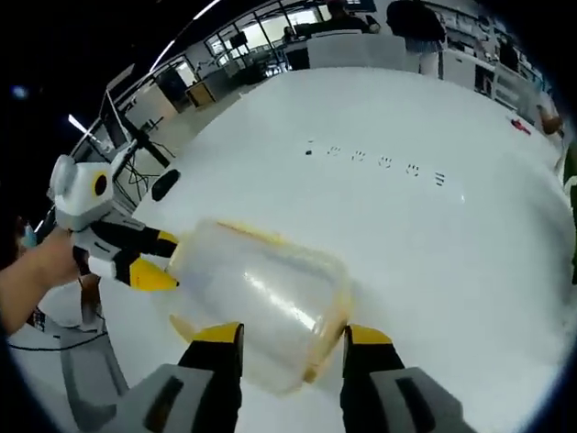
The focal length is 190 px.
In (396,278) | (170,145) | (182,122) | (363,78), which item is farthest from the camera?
(182,122)

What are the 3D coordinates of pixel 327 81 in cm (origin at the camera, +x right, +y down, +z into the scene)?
(12.7, -44.8, 51.3)

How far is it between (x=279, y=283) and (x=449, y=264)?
0.611 feet

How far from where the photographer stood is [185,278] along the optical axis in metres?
0.25

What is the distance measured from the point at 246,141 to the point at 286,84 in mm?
383

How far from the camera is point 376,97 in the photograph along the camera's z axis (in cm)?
37.0

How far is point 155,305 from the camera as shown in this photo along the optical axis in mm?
252

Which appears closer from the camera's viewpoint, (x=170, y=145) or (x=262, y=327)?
(x=262, y=327)

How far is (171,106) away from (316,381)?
5.42 m

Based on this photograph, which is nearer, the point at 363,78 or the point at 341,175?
the point at 341,175

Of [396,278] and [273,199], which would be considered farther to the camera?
[273,199]

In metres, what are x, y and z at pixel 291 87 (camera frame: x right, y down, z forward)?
(0.009, -0.452, 0.567)

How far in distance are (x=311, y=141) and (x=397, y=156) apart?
15.3 cm

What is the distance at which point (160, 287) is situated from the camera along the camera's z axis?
0.14 m

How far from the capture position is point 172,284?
149mm

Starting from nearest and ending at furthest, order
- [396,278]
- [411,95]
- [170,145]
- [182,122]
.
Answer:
[396,278] → [411,95] → [170,145] → [182,122]

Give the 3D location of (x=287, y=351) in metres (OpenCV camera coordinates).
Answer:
(-0.001, 0.122, 0.144)

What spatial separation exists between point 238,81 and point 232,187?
4.52m

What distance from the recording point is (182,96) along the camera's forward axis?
140.59 inches

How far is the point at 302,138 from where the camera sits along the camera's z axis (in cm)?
34.8

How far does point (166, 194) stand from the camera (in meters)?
0.43

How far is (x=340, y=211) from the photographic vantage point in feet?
0.76

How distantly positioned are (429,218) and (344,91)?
0.42 m
